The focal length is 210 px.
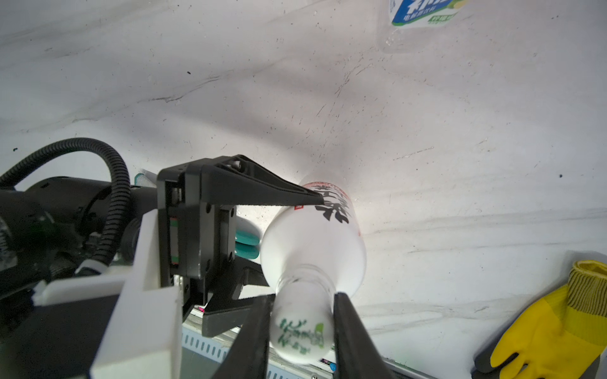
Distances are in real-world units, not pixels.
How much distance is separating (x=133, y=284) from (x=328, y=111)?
0.277m

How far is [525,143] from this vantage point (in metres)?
0.278

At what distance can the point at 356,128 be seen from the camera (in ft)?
0.989

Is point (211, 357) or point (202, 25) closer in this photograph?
point (202, 25)

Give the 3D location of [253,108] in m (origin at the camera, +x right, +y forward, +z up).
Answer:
(-0.070, 0.315, 0.105)

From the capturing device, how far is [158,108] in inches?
13.12

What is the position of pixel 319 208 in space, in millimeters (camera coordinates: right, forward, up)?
(13, 145, -15)

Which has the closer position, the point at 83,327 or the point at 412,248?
the point at 83,327

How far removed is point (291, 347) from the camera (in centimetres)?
8.5

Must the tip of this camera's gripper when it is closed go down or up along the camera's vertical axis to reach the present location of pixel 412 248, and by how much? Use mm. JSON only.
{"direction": "down", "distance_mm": 38}

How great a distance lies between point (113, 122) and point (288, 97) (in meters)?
0.293

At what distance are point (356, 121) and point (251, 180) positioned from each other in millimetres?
214

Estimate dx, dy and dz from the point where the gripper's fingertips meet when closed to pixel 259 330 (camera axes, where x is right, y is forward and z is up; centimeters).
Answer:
(-1.5, -2.3, 0.4)

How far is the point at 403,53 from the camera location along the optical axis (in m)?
0.278

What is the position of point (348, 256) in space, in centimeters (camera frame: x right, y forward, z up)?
(3.0, 13.3, -4.1)

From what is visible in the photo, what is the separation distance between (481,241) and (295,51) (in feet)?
1.197

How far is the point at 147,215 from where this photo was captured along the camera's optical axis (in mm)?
127

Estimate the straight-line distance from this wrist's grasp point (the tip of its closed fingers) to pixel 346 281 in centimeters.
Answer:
4.7

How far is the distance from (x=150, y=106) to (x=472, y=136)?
0.472 m

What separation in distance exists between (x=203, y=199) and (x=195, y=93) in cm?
25.7

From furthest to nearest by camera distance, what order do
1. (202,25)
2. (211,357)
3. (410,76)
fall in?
(211,357)
(202,25)
(410,76)

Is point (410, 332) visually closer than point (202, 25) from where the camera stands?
No

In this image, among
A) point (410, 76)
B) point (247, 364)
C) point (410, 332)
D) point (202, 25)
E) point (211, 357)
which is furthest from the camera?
point (211, 357)

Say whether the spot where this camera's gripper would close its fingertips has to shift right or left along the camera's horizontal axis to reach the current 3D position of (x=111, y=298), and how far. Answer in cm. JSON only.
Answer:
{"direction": "left", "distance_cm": 7.1}

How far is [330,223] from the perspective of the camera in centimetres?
13.6

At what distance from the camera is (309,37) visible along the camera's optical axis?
0.289 meters

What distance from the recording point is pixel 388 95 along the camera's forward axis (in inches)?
11.38
